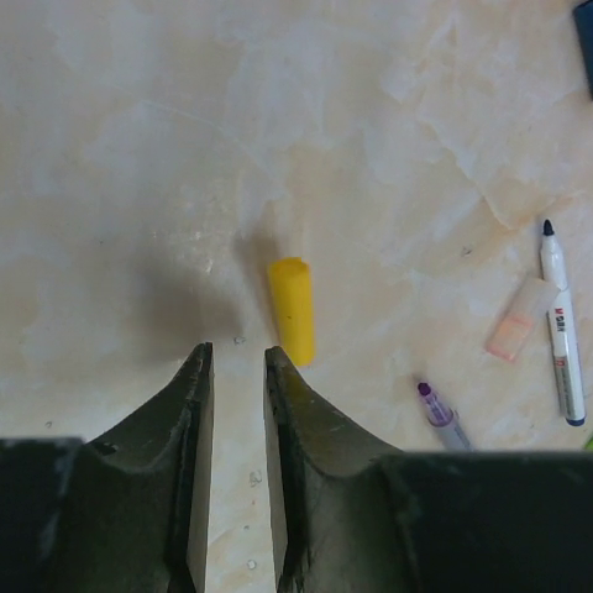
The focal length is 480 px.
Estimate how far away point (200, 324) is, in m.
0.154
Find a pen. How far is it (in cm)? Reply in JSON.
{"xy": [560, 314], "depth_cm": 21.9}
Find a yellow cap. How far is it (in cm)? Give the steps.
Position in the image: (288, 274)
Edge pixels: (275, 312), (311, 310)
Span in the image = √((311 − 275)² + (312 − 310)²) = 36 px
Actual span ≈ 1.2 cm
Distance from the camera = focal length × actual span ÷ span in the image = 480 × 1.2 ÷ 36 = 16.0 cm
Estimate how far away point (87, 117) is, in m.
0.120
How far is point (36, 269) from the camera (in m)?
0.128
